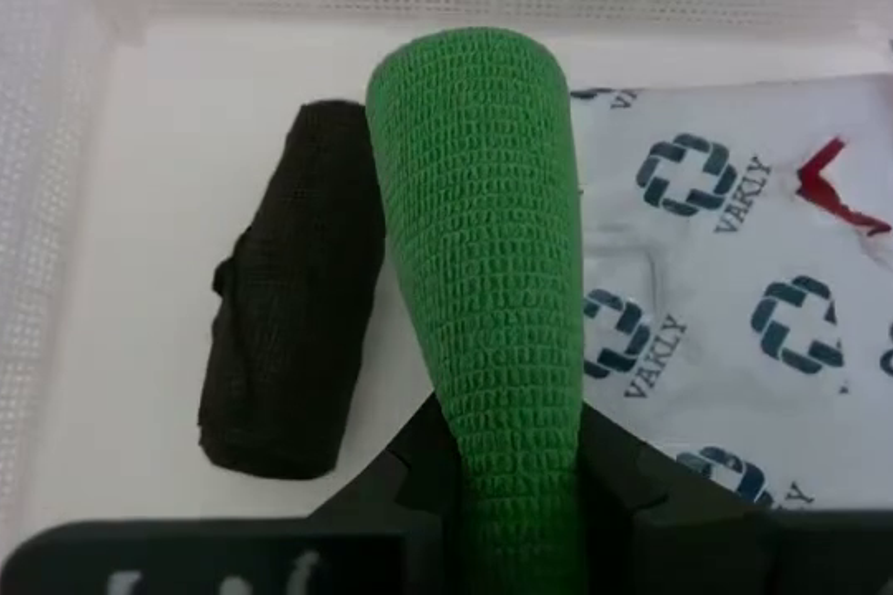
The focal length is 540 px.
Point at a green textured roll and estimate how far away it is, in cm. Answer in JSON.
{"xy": [468, 109], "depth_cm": 8.5}
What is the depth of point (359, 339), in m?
0.146
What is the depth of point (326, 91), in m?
0.183
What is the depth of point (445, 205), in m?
0.083
